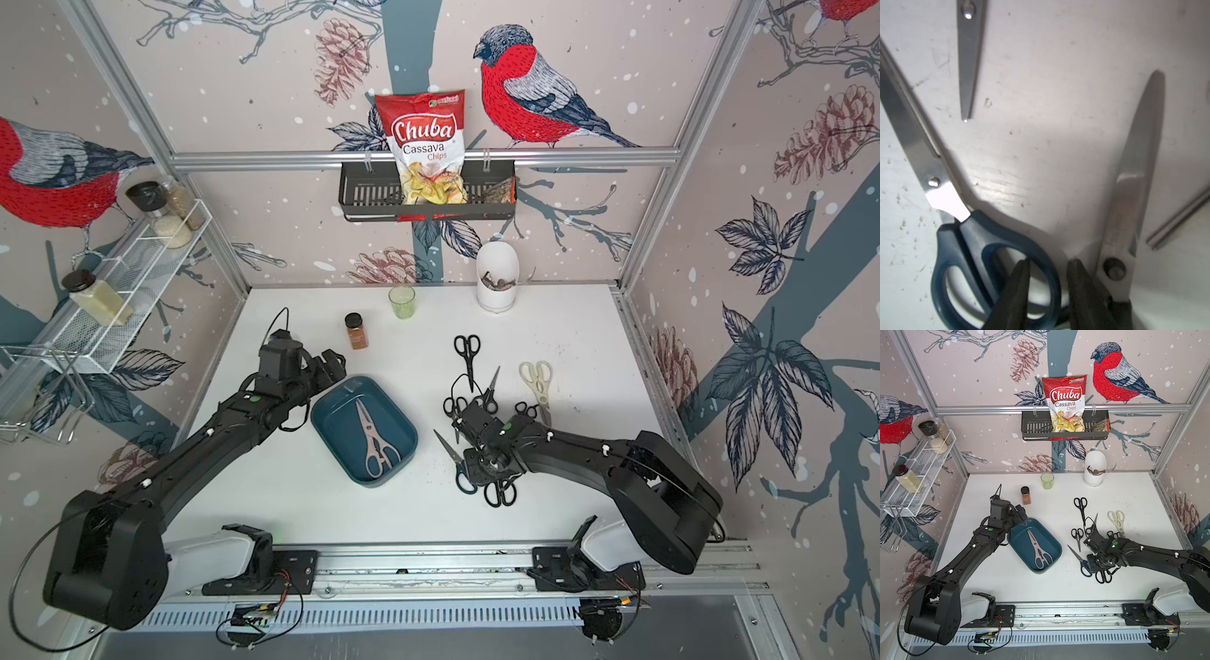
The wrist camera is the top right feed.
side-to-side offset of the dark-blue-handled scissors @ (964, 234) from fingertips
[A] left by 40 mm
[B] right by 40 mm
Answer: A
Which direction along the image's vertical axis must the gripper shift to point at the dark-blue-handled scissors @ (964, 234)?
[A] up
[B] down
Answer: A
